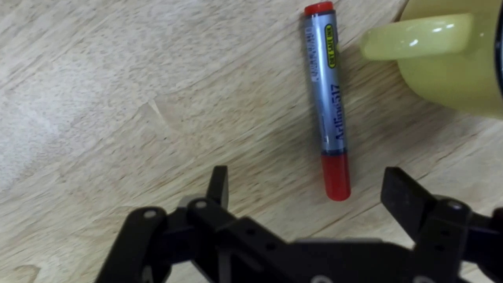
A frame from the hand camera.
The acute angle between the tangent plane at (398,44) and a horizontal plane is 53 deg.
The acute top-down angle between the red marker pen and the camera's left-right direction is 79 deg.
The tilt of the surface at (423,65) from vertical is 5 deg.
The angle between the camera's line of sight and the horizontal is 74 deg.
